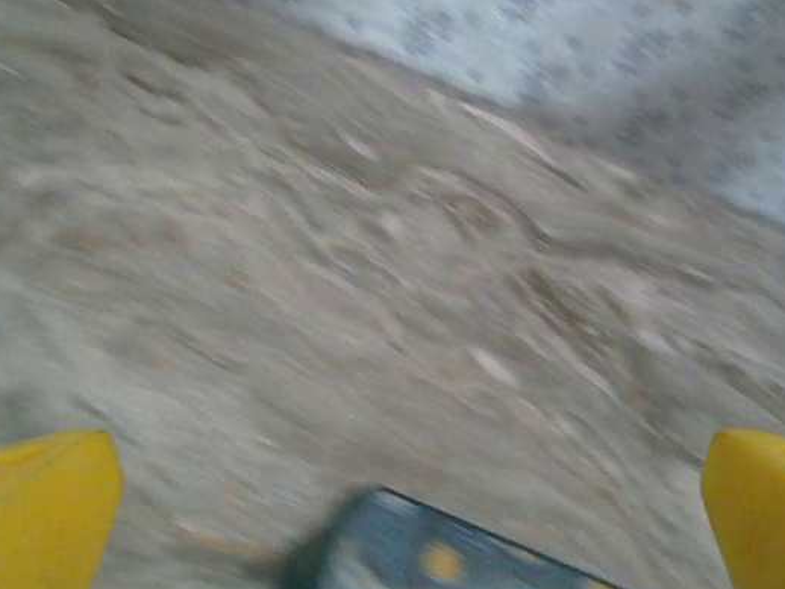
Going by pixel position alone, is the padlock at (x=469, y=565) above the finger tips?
no
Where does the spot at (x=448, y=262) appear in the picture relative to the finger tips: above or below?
above
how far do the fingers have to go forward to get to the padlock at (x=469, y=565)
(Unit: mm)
68 millimetres
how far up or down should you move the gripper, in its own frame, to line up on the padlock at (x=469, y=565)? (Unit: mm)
down by 119 millimetres
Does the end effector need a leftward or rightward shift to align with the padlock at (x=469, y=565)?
right
